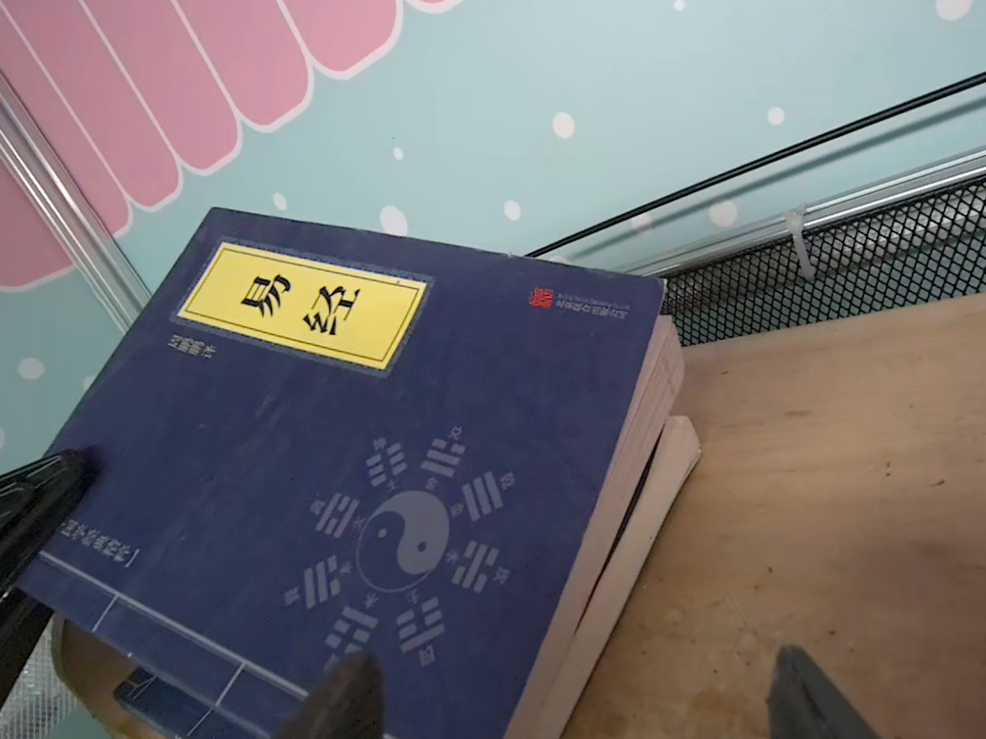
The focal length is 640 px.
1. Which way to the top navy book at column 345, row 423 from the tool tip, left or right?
left
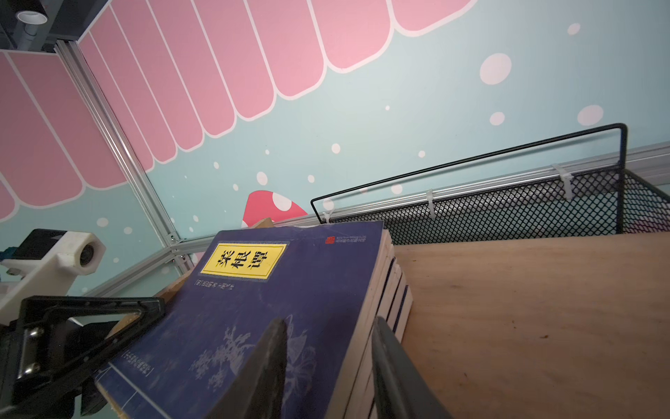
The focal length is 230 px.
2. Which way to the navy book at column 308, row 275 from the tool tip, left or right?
left
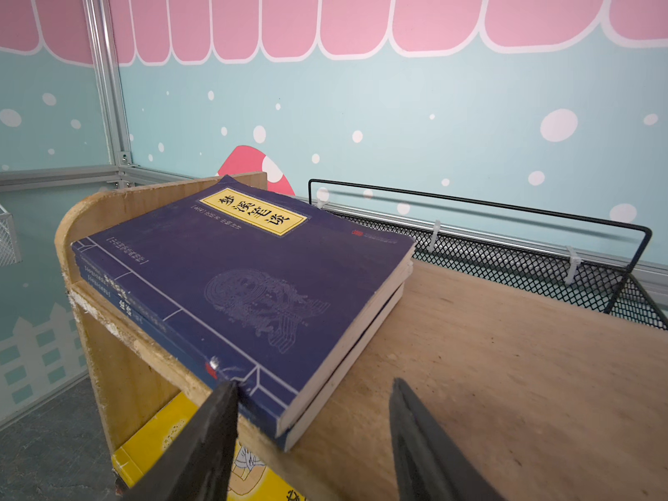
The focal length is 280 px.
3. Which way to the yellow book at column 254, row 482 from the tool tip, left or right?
left
